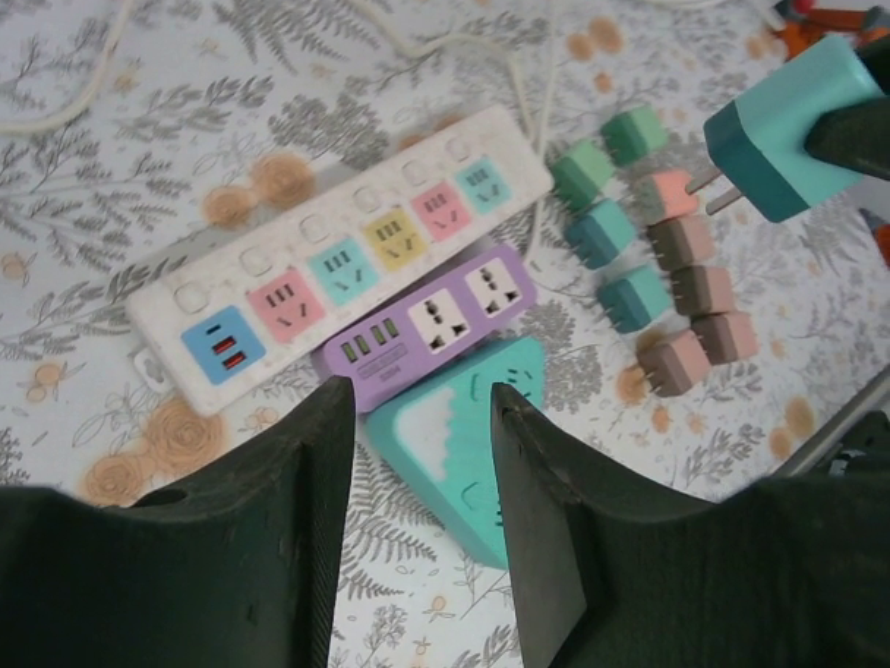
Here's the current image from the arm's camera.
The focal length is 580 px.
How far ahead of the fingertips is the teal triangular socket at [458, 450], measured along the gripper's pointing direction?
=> 3.2 in
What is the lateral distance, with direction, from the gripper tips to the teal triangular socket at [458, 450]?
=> 0.9 in to the right
